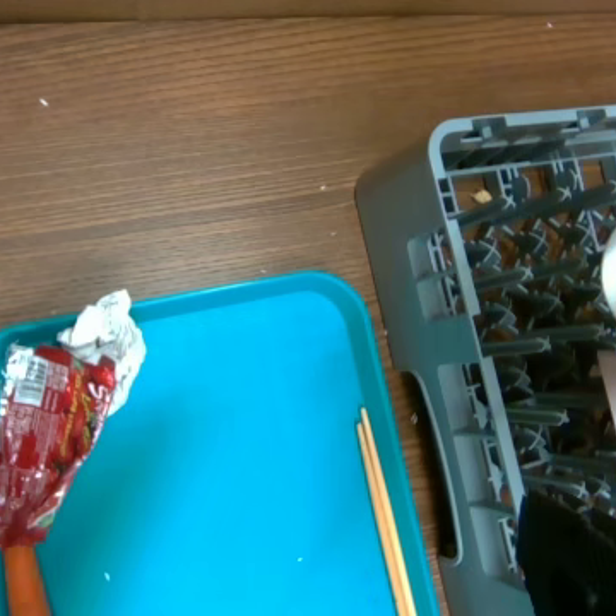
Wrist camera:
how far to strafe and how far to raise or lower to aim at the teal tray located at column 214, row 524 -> Roughly 1.2 in left and 9.7 in down.
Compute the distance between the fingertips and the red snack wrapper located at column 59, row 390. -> Looks like 11.5 in.
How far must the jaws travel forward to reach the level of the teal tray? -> 8.8 in forward.
